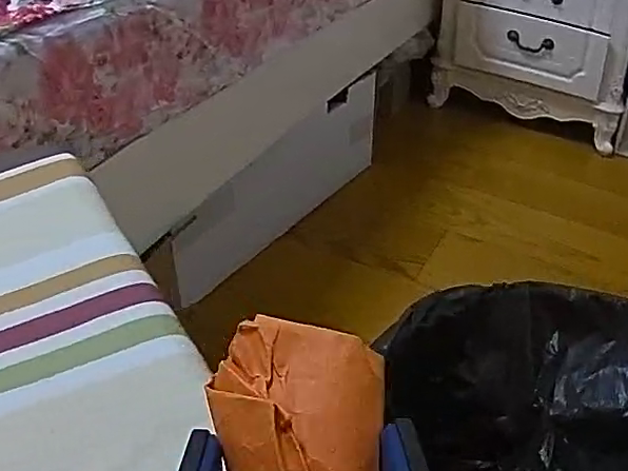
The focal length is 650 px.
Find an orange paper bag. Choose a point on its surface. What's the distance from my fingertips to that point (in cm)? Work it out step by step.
Where the fingertips would meet: at (298, 458), depth ≈ 13.1 cm
Orange paper bag: at (293, 391), depth ≈ 11.9 cm
Ahead = object depth − fingertip depth = 11.9 − 13.1 = -1.2 cm
Right of the fingertips ≈ -0.1 cm
Down from the fingertips ≈ -1.6 cm
Straight-line distance = √(ahead² + right² + down²) = √((-1.2)² + (-0.1)² + (-1.6)²) = 2.0 cm
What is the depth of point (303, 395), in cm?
11.9
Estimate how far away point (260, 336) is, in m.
0.127
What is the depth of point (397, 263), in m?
1.241
